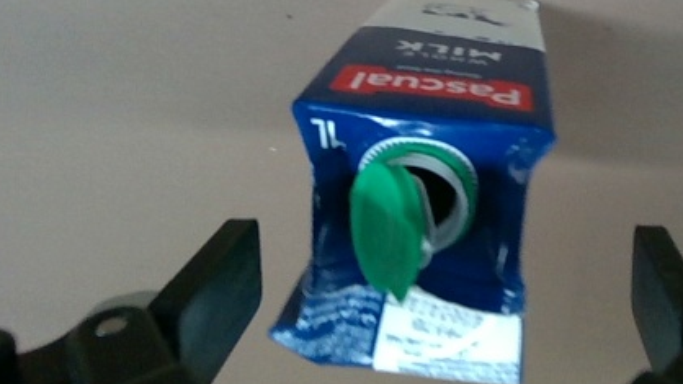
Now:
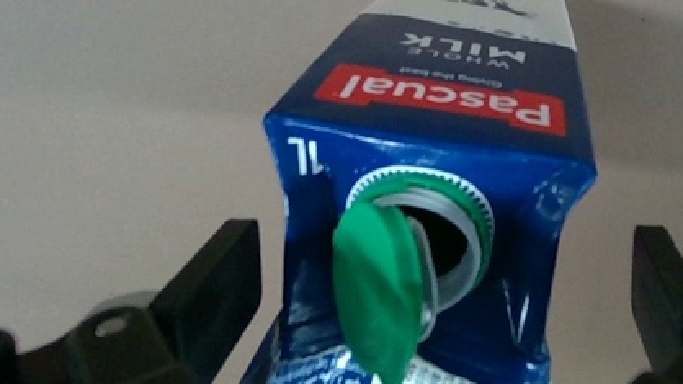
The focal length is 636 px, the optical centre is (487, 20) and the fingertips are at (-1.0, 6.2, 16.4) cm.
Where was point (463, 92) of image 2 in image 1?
[449, 82]
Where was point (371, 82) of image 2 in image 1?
[374, 77]
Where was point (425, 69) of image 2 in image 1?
[418, 66]
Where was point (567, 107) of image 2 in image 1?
[534, 91]
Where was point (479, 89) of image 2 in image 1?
[462, 79]
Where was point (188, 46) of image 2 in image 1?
[199, 67]
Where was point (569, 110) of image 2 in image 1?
[535, 93]
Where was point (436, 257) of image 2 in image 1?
[432, 205]
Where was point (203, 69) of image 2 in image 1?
[213, 87]
